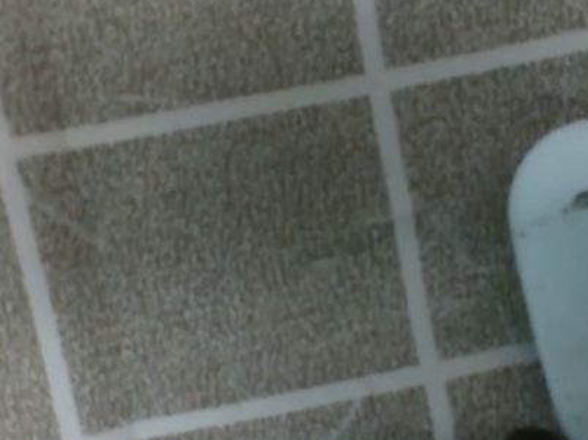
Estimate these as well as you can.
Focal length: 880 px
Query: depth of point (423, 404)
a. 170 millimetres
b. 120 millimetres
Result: b
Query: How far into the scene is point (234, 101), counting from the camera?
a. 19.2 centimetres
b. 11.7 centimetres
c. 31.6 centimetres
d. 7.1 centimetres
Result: b
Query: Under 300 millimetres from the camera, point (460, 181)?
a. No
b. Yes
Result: b
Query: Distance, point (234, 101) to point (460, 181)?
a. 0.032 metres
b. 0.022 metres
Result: a
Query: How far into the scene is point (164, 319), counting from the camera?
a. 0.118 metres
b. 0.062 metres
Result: a
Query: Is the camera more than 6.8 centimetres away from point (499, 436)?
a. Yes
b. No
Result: a
